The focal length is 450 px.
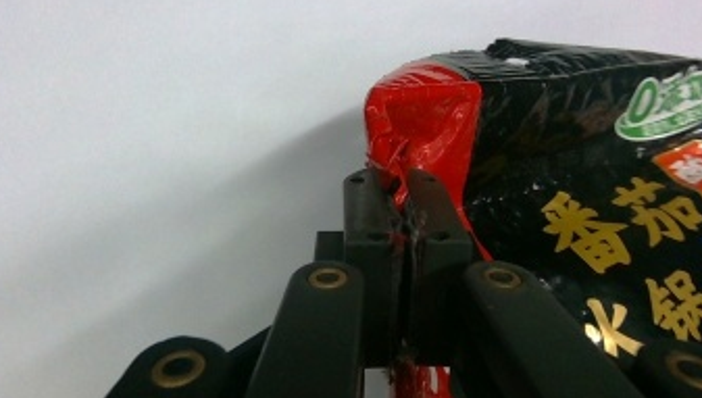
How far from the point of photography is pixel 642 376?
57 millimetres

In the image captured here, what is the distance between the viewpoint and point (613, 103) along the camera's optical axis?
112 millimetres

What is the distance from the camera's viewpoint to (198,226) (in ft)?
0.549

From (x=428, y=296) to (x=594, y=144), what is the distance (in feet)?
0.234

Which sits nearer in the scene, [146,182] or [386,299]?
[386,299]

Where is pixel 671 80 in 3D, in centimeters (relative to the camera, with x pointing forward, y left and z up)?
(11.9, -8.4, 3.1)

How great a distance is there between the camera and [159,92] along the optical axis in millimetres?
187

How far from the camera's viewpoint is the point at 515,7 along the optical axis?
0.204 meters

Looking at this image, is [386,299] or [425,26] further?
[425,26]

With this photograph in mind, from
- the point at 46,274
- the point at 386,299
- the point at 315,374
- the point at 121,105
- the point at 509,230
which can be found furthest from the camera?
the point at 121,105

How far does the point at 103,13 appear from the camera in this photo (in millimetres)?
201

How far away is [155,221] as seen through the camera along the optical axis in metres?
0.168

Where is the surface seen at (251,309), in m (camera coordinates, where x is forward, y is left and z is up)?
(0.157, 0.035, -0.038)

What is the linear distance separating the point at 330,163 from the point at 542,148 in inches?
3.35

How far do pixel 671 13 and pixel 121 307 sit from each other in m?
0.259

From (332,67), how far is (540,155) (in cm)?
10.6

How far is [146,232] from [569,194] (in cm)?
14.1

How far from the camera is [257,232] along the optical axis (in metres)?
0.167

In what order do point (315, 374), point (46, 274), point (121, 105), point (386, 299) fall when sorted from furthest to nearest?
point (121, 105)
point (46, 274)
point (386, 299)
point (315, 374)

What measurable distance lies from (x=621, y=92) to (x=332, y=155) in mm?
100

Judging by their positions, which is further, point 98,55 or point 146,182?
point 98,55

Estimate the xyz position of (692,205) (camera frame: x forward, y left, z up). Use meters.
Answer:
(0.110, -0.083, -0.002)

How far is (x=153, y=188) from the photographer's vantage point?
0.172 meters
